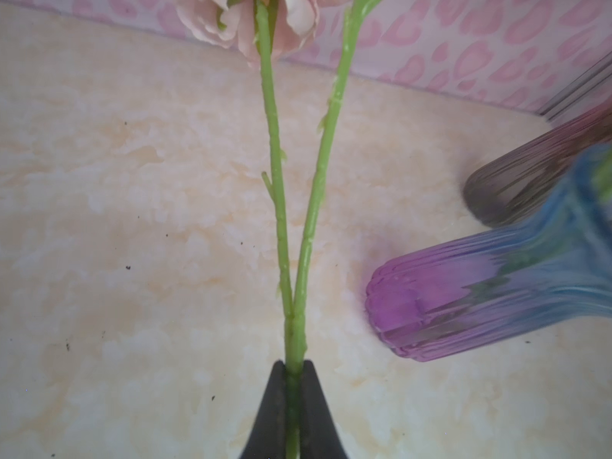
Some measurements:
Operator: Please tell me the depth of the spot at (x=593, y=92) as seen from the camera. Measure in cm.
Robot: 61.1
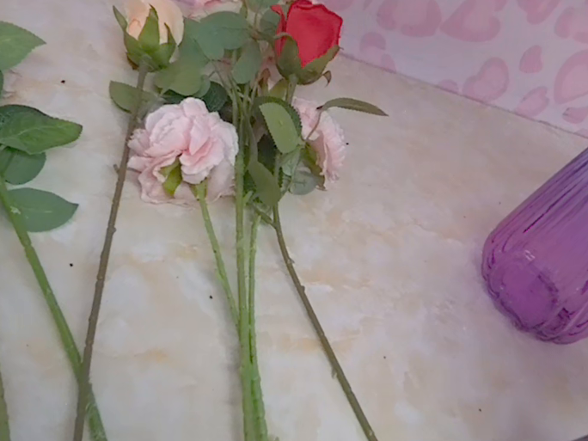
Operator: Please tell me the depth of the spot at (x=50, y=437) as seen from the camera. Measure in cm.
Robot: 27.9
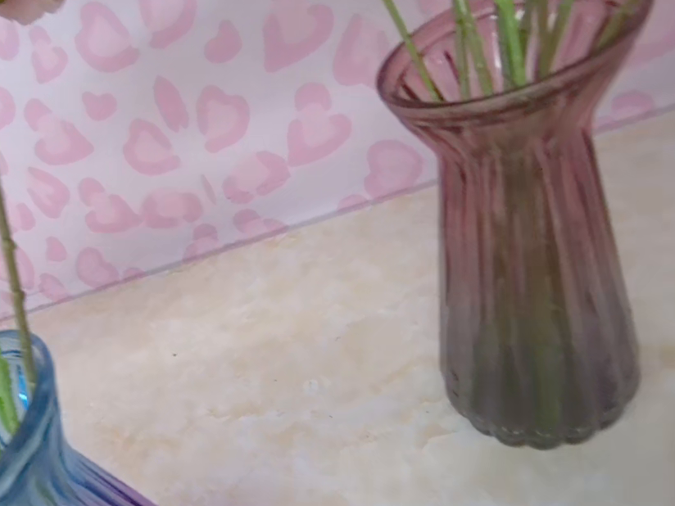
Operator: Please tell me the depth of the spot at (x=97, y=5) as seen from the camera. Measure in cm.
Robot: 51.7
